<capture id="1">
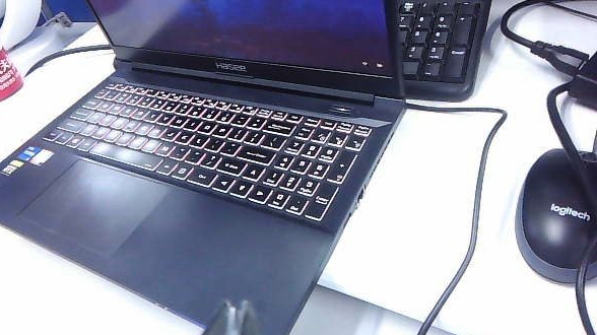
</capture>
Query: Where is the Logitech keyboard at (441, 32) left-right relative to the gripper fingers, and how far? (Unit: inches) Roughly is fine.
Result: 6 in to the right.
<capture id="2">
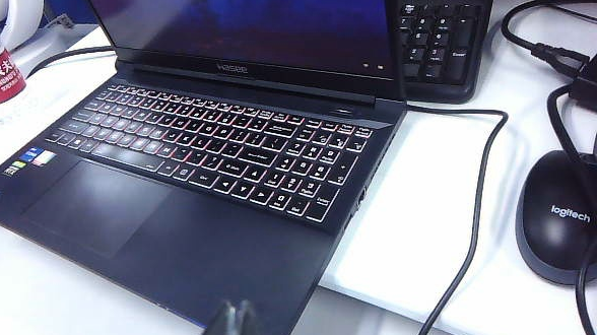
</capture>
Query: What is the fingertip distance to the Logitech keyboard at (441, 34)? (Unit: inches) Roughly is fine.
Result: 16 in.
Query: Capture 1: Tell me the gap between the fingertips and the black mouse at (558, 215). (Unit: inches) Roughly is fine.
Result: 10 in.
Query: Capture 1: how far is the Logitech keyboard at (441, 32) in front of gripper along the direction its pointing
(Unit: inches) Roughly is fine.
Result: 14 in.
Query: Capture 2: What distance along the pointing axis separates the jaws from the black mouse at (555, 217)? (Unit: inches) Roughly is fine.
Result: 6 in.
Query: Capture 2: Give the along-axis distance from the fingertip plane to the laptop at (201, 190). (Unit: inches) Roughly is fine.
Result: 9 in.
